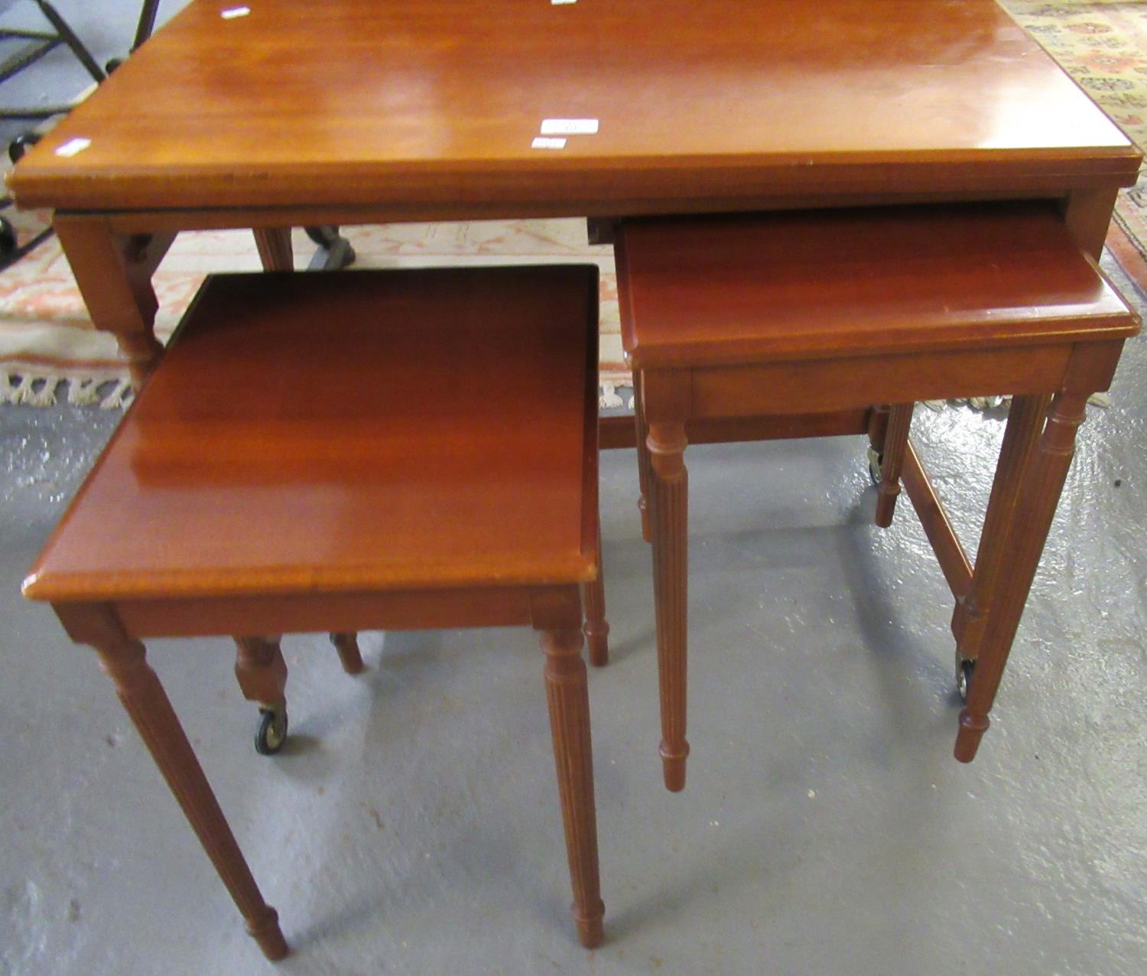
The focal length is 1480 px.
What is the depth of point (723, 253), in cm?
107.7
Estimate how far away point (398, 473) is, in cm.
103.2
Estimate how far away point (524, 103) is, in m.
1.100
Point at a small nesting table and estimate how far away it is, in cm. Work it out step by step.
Position in the image: (351, 501)
Opposite edges: (76, 639), (592, 375)
Apparent size = √((592 - 76)² + (639 - 375)²) = 580 px
Physical size ≈ 41.0 cm
Distance = focal length × physical size / apparent size = 1480 × 41.0 / 580 = 104.6 cm
